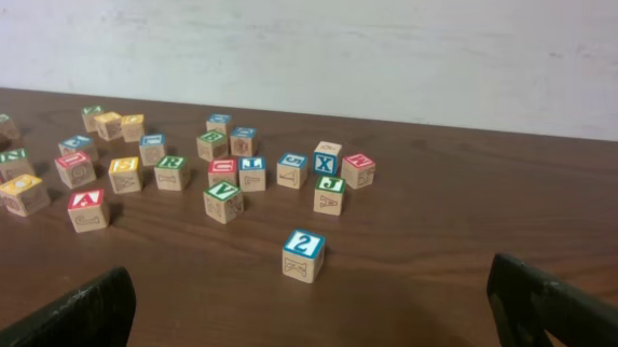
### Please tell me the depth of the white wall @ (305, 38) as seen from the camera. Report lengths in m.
0.559 m.

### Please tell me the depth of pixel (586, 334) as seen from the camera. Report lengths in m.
0.064 m.

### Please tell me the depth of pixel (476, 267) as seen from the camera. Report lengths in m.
0.333 m.

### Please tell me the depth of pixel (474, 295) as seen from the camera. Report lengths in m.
0.305 m.

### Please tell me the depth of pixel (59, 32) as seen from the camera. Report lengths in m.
0.606 m.

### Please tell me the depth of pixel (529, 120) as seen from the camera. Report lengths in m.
0.582 m.

